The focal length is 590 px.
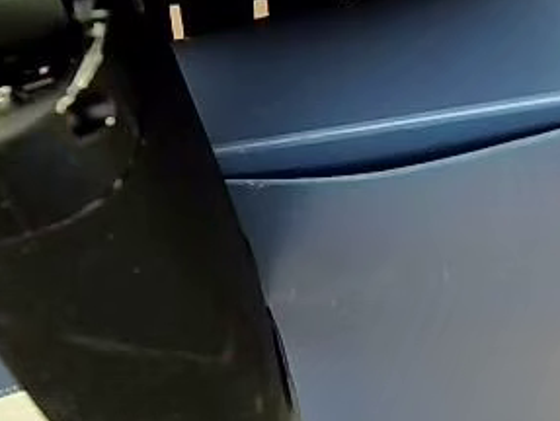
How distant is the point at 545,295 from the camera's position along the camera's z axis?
119mm

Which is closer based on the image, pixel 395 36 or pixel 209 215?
pixel 209 215

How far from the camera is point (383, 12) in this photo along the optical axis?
0.290 ft

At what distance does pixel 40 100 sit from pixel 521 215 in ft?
0.255

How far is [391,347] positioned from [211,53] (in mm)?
68

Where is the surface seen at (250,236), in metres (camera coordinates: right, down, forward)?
(-0.005, 0.004, 0.087)

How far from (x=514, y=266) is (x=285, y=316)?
4.2cm

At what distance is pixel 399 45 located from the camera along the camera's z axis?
8.6 centimetres

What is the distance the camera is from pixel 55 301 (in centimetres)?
6.1

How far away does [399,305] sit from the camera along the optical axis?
0.359 feet

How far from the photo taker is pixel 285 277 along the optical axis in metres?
0.096

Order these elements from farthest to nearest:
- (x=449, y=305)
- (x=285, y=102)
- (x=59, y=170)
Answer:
(x=449, y=305), (x=285, y=102), (x=59, y=170)

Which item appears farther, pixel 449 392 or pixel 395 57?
pixel 449 392

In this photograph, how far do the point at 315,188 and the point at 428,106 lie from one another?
0.019 metres

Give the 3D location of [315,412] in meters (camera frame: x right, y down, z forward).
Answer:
(0.007, 0.042, 0.131)

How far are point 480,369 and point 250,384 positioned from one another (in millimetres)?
75

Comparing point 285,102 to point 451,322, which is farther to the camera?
point 451,322

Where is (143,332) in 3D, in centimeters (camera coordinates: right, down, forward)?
(-1.5, 1.3, 6.6)

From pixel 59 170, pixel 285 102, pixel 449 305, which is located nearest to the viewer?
pixel 59 170

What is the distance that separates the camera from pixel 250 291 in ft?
0.242

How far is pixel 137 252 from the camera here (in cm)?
6.0

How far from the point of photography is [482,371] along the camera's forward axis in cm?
13.5

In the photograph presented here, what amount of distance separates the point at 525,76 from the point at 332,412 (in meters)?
0.082
